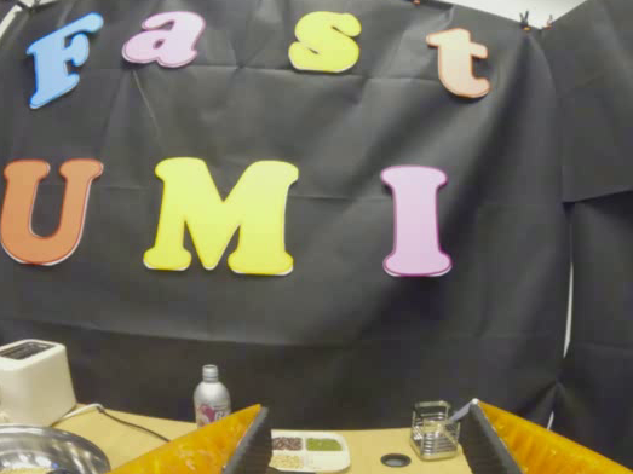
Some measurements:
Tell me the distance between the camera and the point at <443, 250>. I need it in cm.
89.0

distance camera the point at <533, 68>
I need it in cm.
101.2

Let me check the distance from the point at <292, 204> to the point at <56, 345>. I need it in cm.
67.9

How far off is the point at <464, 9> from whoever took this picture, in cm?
109.7

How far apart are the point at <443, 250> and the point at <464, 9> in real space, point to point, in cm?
102.3

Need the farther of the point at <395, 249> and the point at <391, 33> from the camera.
point at <391, 33>

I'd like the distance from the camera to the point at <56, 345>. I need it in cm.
69.4

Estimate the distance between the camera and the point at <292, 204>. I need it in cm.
93.7

